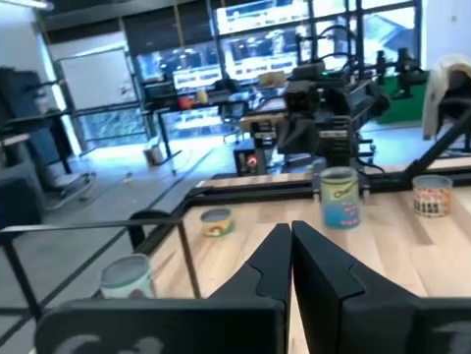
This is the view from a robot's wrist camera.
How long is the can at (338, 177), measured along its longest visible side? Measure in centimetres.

A ruler laid along the can at (338, 177) would read about 11.0 centimetres.

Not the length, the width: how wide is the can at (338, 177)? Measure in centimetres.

Width-wise, the can at (338, 177) comes in at 6.5 centimetres.

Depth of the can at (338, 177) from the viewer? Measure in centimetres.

The distance from the camera to the can at (338, 177) is 55.5 centimetres.

